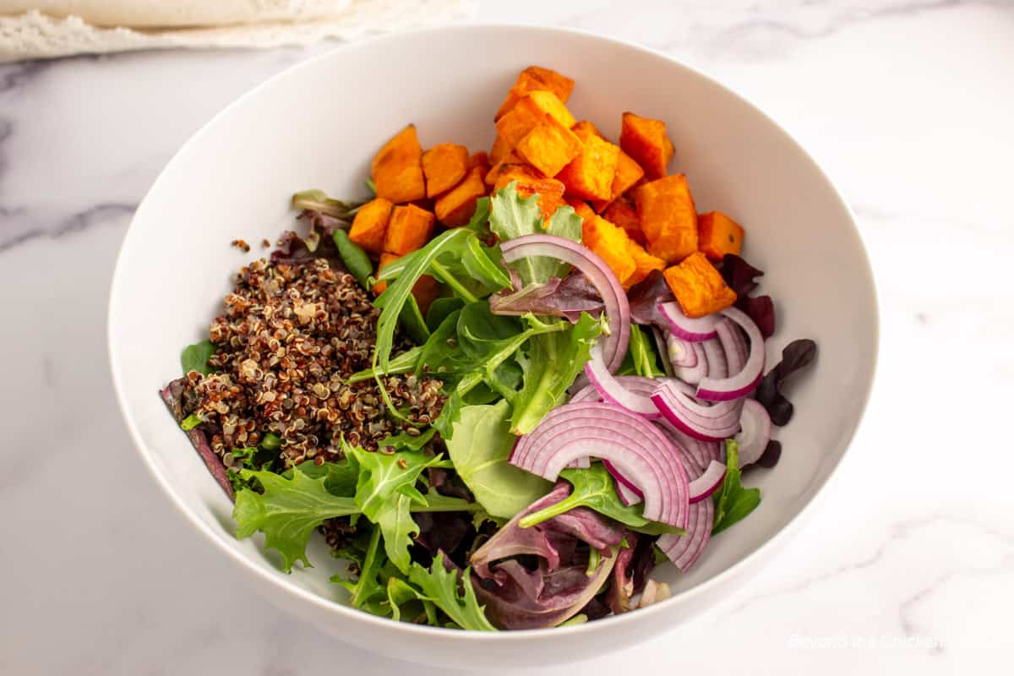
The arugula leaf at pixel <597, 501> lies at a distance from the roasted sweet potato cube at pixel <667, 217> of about 117 mm.
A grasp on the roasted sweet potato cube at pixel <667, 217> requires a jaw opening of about 21 mm.
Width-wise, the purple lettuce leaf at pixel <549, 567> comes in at 49 mm.
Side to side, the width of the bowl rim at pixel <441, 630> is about 232 mm.
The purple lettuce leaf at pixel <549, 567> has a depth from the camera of 407 mm.
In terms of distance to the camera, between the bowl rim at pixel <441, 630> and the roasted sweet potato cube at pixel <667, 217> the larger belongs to the roasted sweet potato cube.
